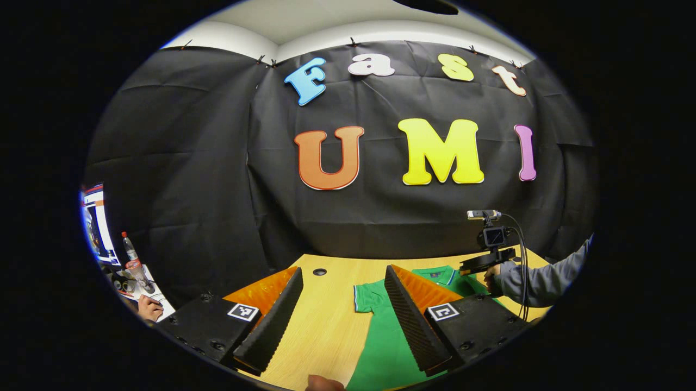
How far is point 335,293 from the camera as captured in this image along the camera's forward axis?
454mm

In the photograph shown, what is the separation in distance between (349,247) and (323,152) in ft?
1.595

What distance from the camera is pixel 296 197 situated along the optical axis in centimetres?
77.9

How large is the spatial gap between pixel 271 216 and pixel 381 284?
0.616 metres

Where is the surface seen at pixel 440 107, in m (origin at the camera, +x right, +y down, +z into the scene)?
(0.416, -0.463, 0.590)

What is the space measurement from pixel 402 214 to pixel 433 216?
5.00 inches

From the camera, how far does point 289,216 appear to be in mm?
775

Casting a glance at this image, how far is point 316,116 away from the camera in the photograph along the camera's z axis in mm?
756

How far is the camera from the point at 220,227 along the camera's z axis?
60.5 centimetres

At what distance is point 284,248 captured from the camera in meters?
0.815

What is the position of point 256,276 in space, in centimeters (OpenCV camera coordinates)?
(-46.0, 44.6, 71.5)

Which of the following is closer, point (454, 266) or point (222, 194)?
point (454, 266)

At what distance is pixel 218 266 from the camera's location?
0.552 metres

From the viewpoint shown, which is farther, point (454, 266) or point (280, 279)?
point (454, 266)

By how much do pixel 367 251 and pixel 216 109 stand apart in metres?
1.060

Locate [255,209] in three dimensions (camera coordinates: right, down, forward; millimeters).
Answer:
(-455, 60, 777)

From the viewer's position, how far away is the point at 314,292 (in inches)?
17.86

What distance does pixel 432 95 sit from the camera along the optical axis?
596 mm

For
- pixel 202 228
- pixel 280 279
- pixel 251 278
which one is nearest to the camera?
pixel 280 279

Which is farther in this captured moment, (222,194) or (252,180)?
(252,180)

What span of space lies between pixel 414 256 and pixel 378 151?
0.521 m

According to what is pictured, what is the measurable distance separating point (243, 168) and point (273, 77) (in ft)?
2.378

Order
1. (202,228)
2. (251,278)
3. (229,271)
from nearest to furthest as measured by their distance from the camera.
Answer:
(202,228), (229,271), (251,278)
